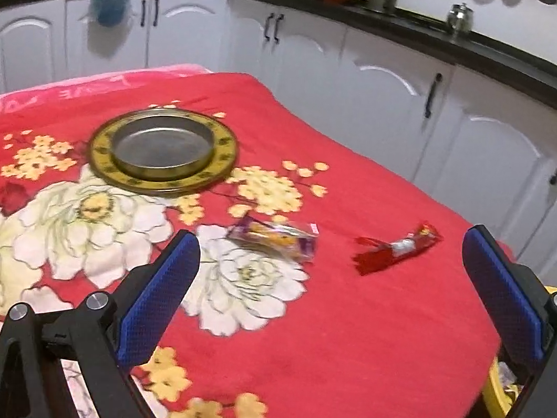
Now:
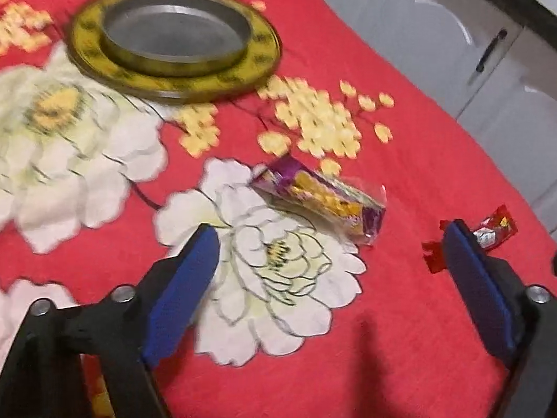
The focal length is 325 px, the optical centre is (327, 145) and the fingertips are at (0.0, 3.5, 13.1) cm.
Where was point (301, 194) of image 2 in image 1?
[256, 236]
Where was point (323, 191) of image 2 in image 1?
[269, 231]
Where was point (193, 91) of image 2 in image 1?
[181, 186]
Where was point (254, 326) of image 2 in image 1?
[235, 313]
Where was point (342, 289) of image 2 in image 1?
[291, 290]
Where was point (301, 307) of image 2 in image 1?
[264, 302]
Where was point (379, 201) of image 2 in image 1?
[309, 233]
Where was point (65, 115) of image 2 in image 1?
[102, 210]
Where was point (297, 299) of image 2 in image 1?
[261, 297]
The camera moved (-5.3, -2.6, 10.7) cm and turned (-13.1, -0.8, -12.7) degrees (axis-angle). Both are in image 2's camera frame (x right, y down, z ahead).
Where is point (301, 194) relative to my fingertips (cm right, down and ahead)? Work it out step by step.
Match in image 1: (256, 236)
Lens distortion: too large to triangulate
Depth ~ 17.5 cm
Right of the camera = (x - centre x) * depth / focal length = (301 - 327) * 17.5 / 325 = -1.4 cm
Down from the camera = (y - centre y) * depth / focal length = (194 - 145) * 17.5 / 325 = 2.6 cm
From the fingertips = (right, down, depth) - fingertips = (-1.4, 2.6, 17.5) - (0.0, 3.5, 13.1) = (-1.4, -0.9, 4.4) cm
If I closed now, would that point be between the fingertips? no
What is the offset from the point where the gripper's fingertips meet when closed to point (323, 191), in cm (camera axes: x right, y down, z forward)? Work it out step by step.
Match in image 1: (269, 231)
Lens distortion: small
With the camera's turn undone = (269, 231) rotated by (13.1, 0.8, 12.7) degrees = (266, 141)
Disparity in x = 266 - 323 = -57 px
Pixels from centre = 266 - 327 = -61 px
Depth = (focal length * move right - pixels from centre * move ahead) / disparity = (325 * (-5.3) - (-61) * 10.7) / (-57) = (-1722.5 - (-652.7)) / (-57) = -1069.8 / (-57) = 18.8 cm
Right of the camera = (x - centre x) * depth / focal length = (323 - 327) * 18.8 / 325 = -0.2 cm
Down from the camera = (y - centre y) * depth / focal length = (191 - 145) * 18.8 / 325 = 2.7 cm
From the fingertips = (right, down, depth) - fingertips = (-0.2, 2.7, 18.8) - (0.0, 3.5, 13.1) = (-0.2, -0.8, 5.7) cm
If I closed now, would that point be between the fingertips? no
